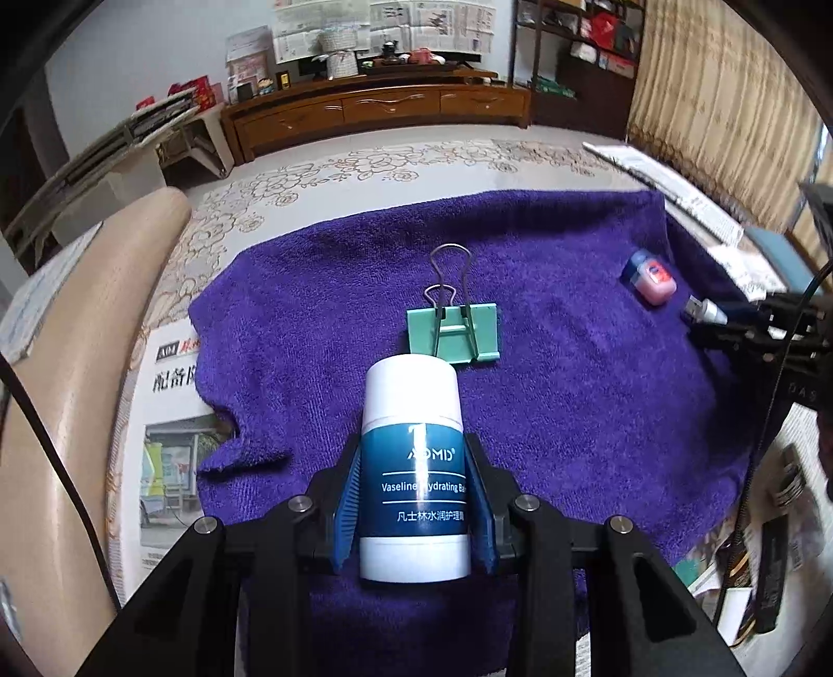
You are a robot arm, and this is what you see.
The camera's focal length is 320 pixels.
The range from the camera to the purple terry towel at (600, 405) is 13 cm.
The physical width of the bottle at (412, 497) comes out to 3 cm.
